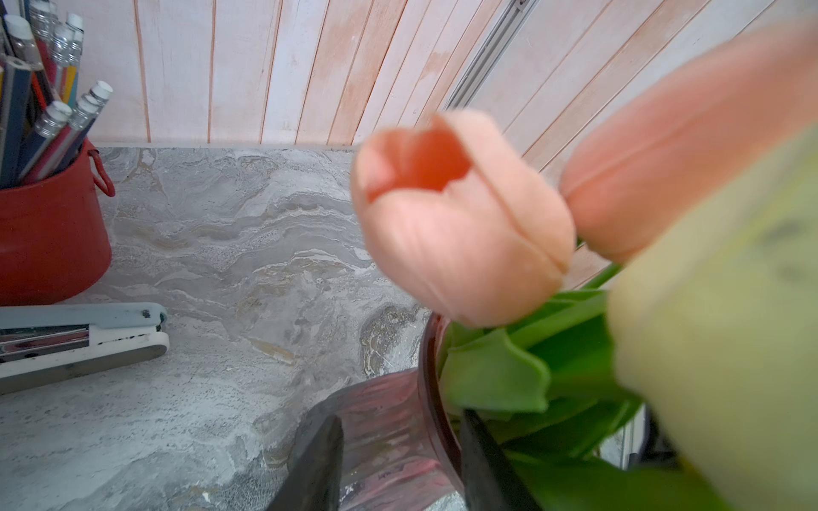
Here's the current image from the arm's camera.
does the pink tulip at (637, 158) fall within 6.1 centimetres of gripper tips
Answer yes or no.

no

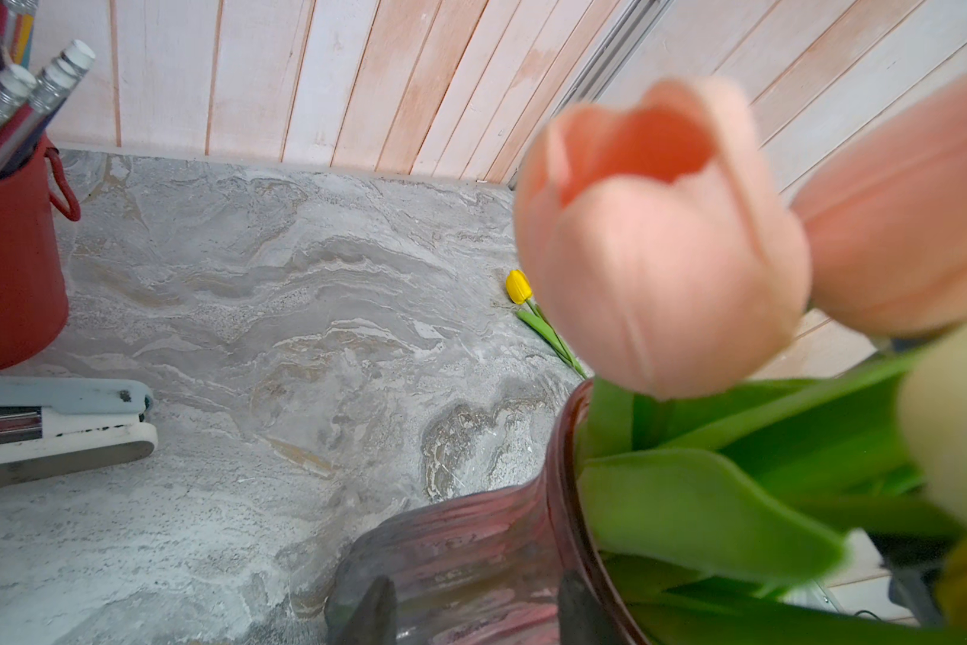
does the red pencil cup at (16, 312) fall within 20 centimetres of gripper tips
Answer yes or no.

no

